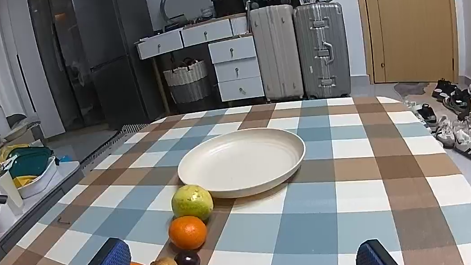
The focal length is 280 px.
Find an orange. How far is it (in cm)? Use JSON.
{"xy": [186, 232], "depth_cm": 28.1}
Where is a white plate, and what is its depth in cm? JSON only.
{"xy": [241, 163], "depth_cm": 44.4}
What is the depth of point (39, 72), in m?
2.460
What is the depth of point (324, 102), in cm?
65.1
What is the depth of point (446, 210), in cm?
25.6
